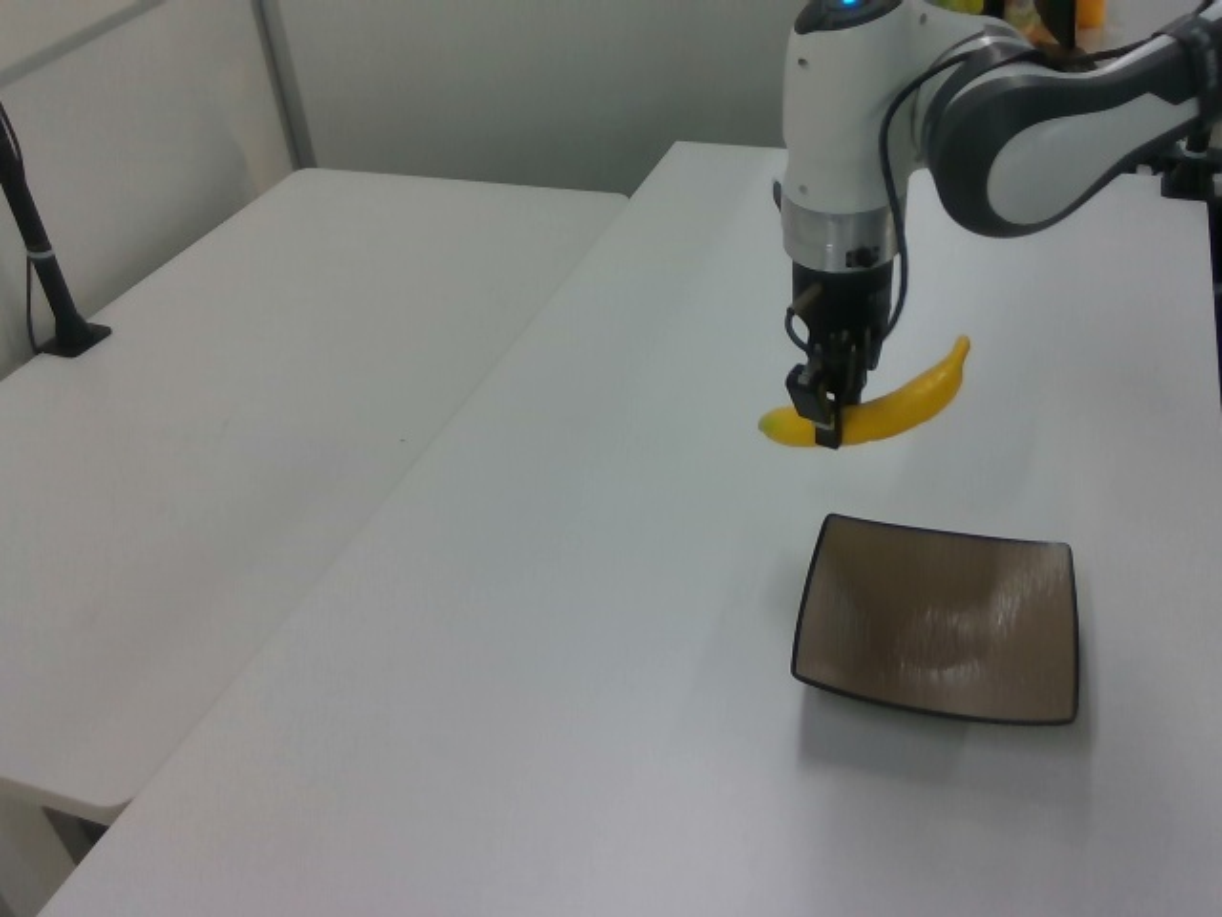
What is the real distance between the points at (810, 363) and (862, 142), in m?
0.183
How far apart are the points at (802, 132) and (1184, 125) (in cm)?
23.2
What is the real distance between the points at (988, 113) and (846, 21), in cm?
11.0
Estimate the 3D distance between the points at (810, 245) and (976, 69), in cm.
16.1
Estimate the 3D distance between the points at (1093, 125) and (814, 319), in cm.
24.7
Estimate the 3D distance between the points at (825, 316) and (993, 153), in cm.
20.2
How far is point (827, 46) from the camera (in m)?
0.738
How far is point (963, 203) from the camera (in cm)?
72.7
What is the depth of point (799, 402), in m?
0.912
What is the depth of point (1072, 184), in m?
0.706
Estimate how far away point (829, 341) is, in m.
0.883
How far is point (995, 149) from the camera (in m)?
0.695
